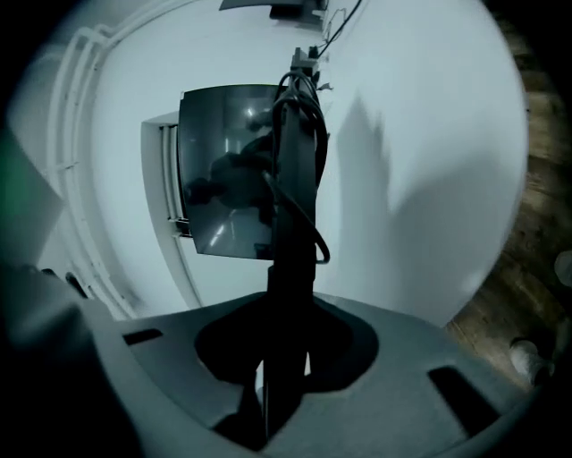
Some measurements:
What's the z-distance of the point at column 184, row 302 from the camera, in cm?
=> 113.7cm.
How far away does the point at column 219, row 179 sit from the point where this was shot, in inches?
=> 15.7in.
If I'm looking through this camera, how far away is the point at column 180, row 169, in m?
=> 0.370m.
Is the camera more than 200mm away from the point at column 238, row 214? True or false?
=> True.
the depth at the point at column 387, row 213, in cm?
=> 12.3cm.
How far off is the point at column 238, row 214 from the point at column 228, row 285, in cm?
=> 105.3cm.
